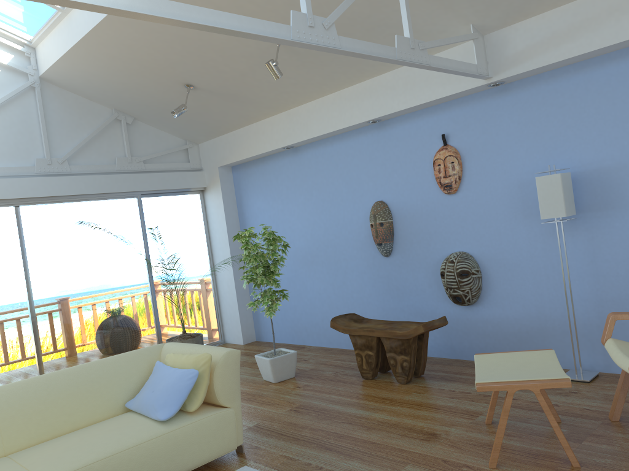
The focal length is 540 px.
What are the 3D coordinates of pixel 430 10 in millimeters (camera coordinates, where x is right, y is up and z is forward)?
(821, 1588, 3842)

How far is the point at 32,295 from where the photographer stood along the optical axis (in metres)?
5.43

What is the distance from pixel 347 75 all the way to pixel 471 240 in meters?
1.80

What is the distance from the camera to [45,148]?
18.4 feet

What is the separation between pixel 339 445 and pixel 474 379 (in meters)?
1.38

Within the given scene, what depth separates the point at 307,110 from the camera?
5.44 meters

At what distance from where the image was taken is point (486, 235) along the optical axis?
442cm

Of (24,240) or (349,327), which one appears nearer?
(349,327)

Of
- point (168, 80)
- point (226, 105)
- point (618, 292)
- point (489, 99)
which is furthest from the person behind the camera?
point (226, 105)

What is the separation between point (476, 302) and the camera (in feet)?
14.9

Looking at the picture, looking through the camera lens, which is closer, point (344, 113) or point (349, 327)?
point (349, 327)

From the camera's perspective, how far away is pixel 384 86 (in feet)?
15.5

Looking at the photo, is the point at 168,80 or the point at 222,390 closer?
the point at 222,390

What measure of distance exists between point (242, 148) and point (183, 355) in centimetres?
334

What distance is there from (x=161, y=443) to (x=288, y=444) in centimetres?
83

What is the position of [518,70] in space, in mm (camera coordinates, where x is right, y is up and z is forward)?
(1455, 1175, 3882)

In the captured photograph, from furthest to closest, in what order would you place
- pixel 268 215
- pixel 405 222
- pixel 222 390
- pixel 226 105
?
pixel 268 215 → pixel 226 105 → pixel 405 222 → pixel 222 390

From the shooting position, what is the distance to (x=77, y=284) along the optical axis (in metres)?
5.74

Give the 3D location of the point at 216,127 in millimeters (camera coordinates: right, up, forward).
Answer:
(-1135, 1249, 6309)

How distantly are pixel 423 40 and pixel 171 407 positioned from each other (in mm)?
3170

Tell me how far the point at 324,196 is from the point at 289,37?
10.1 ft

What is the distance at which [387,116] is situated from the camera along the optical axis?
483cm

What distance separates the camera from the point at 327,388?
443 centimetres
